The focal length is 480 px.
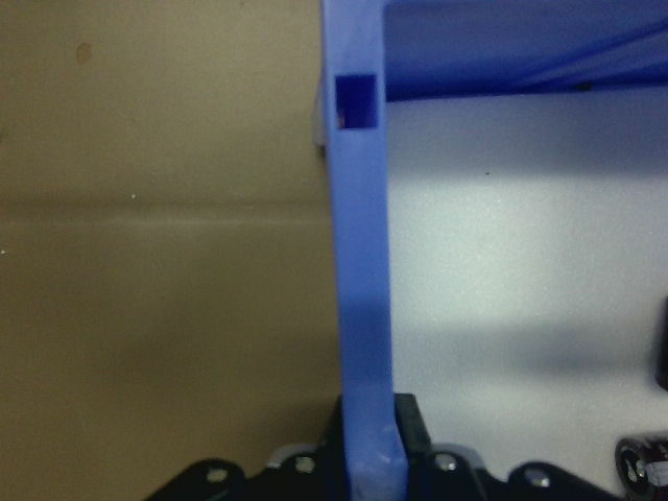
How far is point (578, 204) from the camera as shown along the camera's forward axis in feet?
0.742

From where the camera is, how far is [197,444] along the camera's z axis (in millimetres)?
273

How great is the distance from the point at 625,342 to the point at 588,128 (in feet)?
0.348

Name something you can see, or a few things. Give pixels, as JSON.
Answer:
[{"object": "blue wall", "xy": [359, 314]}]

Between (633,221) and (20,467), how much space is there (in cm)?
35.1

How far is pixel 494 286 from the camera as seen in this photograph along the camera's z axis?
0.231 metres

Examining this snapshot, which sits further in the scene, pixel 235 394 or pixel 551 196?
pixel 235 394

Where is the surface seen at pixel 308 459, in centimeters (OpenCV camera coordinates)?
(-0.7, 5.0, 11.4)

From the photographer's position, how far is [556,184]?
22.4 centimetres

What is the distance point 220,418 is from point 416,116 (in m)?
0.192

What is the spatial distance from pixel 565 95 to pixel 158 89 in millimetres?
192

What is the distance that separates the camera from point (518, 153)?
22.2cm

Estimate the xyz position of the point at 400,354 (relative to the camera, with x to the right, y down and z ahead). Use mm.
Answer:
(30, 51, 234)

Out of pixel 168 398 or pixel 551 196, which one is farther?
pixel 168 398

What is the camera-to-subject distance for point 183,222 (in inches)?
9.76

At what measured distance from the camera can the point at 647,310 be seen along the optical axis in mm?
235

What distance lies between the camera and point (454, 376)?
23.8 centimetres
